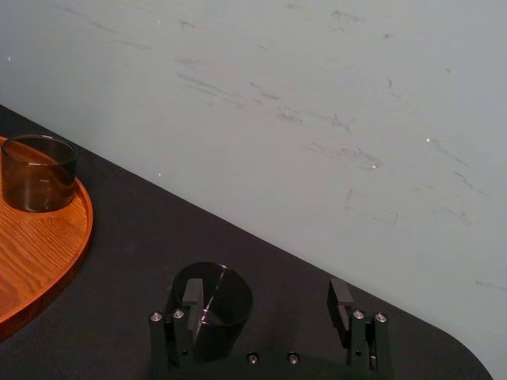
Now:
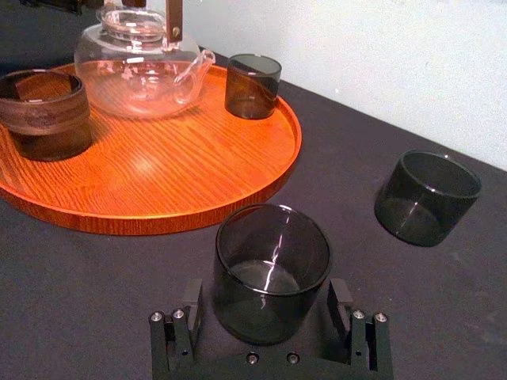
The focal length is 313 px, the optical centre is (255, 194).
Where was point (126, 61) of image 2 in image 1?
out of view
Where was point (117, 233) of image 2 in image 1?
out of view
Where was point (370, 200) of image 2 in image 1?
hidden
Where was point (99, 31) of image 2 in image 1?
out of view
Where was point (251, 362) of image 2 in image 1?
on the gripper
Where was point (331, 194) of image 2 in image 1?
[109, 313]
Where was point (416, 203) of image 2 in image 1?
hidden
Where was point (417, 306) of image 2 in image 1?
out of view
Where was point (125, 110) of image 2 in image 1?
out of view
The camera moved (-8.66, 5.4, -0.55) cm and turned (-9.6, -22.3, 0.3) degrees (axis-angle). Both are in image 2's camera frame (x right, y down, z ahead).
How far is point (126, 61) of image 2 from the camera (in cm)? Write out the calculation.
In image 1: out of view, so can't triangulate
Estimated depth ≈ 31.5 cm
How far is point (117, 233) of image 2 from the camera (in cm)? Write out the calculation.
In image 1: out of view, so can't triangulate
Estimated depth ≈ 23.3 cm
